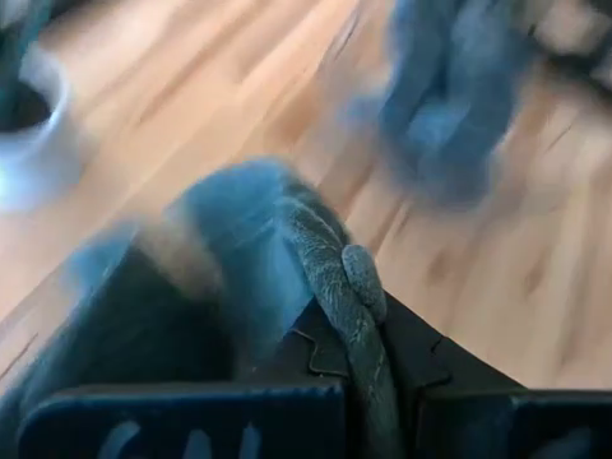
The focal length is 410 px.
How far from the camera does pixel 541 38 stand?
623 millimetres

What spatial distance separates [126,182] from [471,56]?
32.5cm

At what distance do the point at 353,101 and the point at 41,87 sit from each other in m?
0.33

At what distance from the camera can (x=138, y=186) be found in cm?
39.9

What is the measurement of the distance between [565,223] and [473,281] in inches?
7.06

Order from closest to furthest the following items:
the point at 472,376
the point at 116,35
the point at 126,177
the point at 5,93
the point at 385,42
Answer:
the point at 472,376 < the point at 5,93 < the point at 126,177 < the point at 116,35 < the point at 385,42

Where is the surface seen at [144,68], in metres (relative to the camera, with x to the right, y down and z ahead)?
(-0.175, -0.176, 0.458)

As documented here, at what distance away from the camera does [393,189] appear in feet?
1.54

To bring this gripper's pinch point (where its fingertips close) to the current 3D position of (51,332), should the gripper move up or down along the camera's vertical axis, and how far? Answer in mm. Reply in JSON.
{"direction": "down", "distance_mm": 61}

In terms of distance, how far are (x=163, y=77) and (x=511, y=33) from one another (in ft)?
1.15

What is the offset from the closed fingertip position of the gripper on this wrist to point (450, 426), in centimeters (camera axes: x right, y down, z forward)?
(0.1, 0.3, -6.1)

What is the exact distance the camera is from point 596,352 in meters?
0.44

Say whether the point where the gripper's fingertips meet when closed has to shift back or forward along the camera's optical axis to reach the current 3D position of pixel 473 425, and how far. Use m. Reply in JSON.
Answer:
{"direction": "back", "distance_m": 0.066}

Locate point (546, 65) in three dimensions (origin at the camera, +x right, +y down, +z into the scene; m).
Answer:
(0.376, -0.257, 0.624)

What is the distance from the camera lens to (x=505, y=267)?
46.2 cm

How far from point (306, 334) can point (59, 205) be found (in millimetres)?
371

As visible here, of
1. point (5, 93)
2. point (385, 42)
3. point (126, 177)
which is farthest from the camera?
point (385, 42)

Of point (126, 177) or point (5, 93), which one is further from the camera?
point (126, 177)

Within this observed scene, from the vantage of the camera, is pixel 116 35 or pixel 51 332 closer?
pixel 51 332

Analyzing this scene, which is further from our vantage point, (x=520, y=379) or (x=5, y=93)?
(x=520, y=379)

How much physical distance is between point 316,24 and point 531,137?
1.108ft

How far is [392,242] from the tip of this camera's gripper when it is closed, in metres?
0.34

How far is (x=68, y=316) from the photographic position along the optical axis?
0.34 m

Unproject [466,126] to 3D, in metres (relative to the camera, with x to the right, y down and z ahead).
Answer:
(0.129, -0.083, 0.326)

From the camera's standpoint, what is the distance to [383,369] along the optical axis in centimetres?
6.9

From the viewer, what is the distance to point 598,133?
2.006 ft

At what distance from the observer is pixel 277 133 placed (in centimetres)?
46.5
